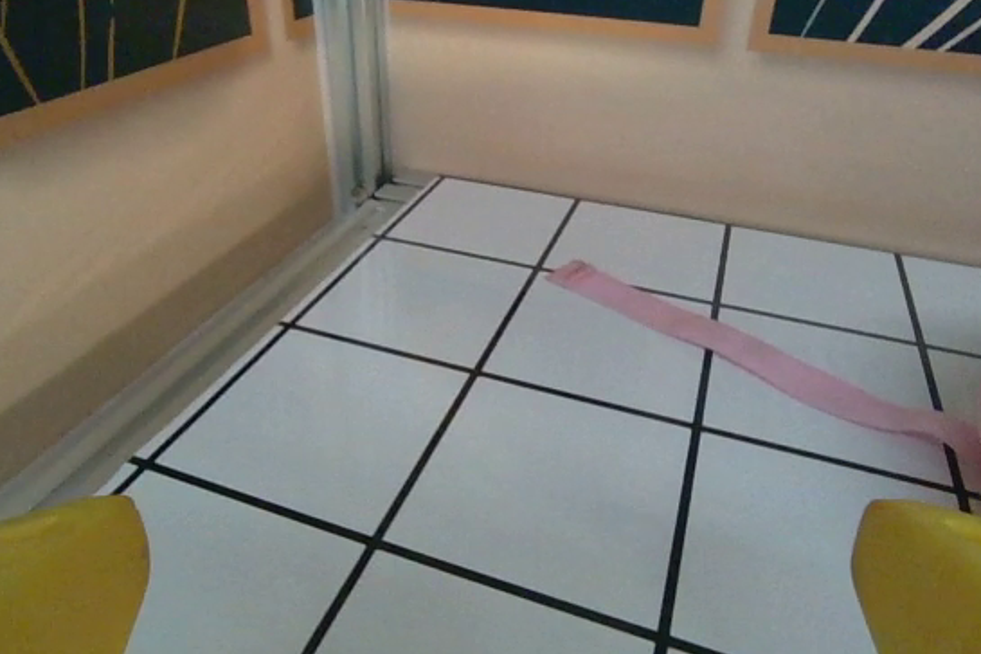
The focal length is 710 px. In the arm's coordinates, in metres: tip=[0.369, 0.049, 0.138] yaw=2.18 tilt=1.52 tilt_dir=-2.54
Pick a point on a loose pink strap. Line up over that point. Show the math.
Loose pink strap: pixel (760, 363)
Spot straight below the gripper: below the picture
Gap right in the picture ≈ 0.132 m
Gap up in the picture ≈ 0.210 m
Picture right, in the arm's axes = (cos(yaw), sin(yaw)) = (cos(2.18), sin(2.18)) = (-0.572, 0.820)
Picture up, in the arm's axes = (-sin(yaw), cos(yaw)) = (-0.820, -0.572)
Move = gap right · picture right + gap up · picture up = 0.132 · (-0.572, 0.820) + 0.210 · (-0.820, -0.572) = (-0.248, -0.012) m
Target = tip + move = (0.369, 0.049) + (-0.248, -0.012) = (0.121, 0.037) m
Distance to move = √((-0.248)² + (-0.012)²) = 0.248 m
Lined up before moving (within 0.02 m)? 0.248 ≥ 0.02, so no
